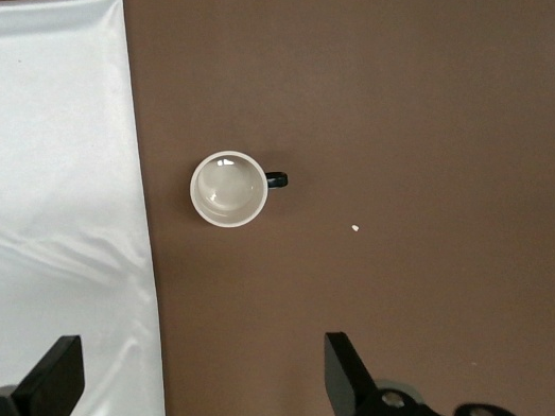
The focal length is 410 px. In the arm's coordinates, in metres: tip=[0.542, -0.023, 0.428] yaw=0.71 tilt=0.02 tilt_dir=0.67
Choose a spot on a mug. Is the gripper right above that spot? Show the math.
Mug: pixel (230, 186)
Going straight down, the gripper lands at: (216, 197)
Error right in the picture ≈ 0.021 m
Error up in the picture ≈ 0.016 m
Picture right, in the arm's axes = (cos(yaw), sin(yaw)) = (cos(0.71), sin(0.71)) = (0.758, 0.652)
Picture up, in the arm's axes = (-sin(yaw), cos(yaw)) = (-0.652, 0.758)
Move = error right × picture right + error up × picture up = 0.021 × (0.758, 0.652) + 0.016 × (-0.652, 0.758) = (0.005, 0.026) m
Goal = tip + move = (0.542, -0.023) + (0.005, 0.026) = (0.547, 0.003) m
Length of the move = √(0.005² + 0.026²) = 0.026 m
Lined up (within 0.02 m)? 0.026 ≥ 0.02, so no
